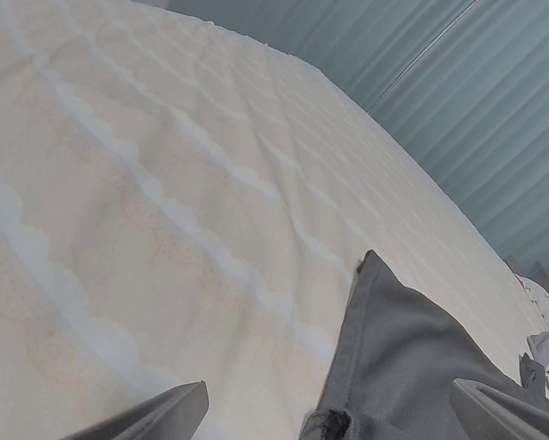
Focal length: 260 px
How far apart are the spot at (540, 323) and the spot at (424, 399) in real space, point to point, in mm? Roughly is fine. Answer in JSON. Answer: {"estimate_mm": 1165}
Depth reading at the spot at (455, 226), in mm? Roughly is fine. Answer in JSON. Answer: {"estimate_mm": 658}
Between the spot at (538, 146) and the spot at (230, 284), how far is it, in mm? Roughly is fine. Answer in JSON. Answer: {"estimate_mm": 1751}
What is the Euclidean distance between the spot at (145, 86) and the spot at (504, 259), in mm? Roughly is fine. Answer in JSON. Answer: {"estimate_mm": 1978}
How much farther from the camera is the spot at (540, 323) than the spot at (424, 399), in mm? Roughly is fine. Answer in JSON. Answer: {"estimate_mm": 554}
